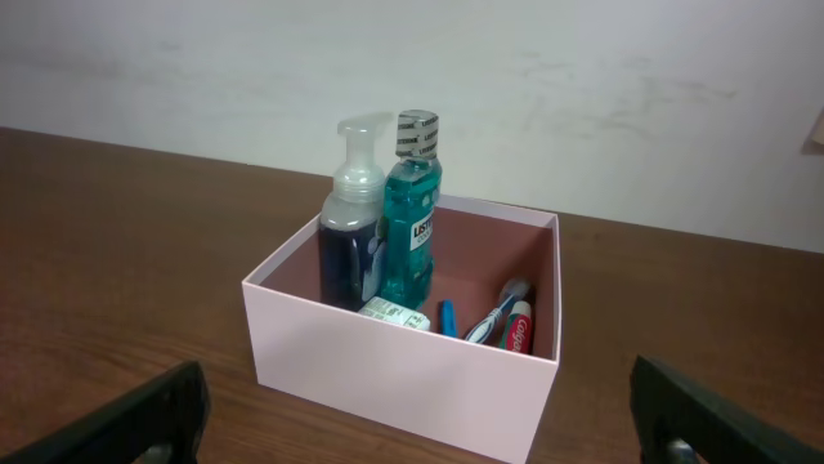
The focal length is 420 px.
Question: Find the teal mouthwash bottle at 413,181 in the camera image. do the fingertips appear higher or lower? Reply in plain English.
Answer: The fingertips are lower in the camera image.

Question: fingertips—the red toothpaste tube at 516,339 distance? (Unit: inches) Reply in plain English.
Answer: approx 11 inches

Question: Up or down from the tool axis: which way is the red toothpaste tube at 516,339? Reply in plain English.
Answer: Move the gripper down.

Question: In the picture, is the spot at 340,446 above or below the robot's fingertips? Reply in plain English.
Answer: The spot at 340,446 appears below the robot's fingertips in the picture.

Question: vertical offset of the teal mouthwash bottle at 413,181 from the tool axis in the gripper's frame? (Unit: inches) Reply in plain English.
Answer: Go 1 inch down.

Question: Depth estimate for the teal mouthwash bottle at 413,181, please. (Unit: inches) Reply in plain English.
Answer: About 12 inches.

